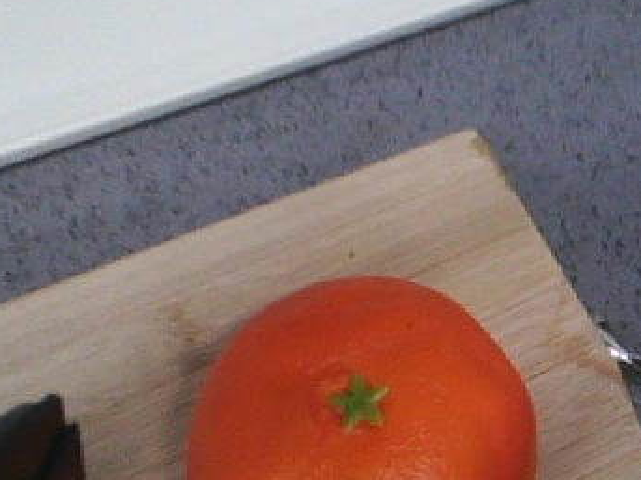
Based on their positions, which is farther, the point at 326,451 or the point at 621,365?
the point at 621,365

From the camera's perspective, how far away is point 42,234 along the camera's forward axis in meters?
0.255

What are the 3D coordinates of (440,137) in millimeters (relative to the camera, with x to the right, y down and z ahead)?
(36, -31, 276)

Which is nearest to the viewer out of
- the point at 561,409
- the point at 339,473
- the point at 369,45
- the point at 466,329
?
the point at 339,473

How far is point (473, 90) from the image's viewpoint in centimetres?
28.4

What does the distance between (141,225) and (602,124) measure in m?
0.144

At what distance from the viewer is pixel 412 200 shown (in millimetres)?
248

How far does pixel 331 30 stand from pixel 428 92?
35mm

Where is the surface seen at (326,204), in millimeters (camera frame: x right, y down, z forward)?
(2, -10, 246)

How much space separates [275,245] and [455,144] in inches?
2.33

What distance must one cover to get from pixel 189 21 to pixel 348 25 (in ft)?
0.157

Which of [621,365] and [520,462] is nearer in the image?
[520,462]

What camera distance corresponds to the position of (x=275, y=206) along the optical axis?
0.245 meters

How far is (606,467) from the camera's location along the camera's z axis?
223 millimetres

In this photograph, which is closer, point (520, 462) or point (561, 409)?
point (520, 462)

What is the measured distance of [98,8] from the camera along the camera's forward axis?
0.929ft

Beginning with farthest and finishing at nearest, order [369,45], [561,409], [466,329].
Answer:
[369,45], [561,409], [466,329]

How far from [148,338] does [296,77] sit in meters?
0.096

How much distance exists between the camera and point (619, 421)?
0.747 ft

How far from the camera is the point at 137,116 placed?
25.9cm

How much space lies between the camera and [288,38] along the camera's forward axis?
280 millimetres

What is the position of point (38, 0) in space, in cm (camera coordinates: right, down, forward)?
(-8.3, -7.1, 28.3)

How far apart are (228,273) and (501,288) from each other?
0.072 m
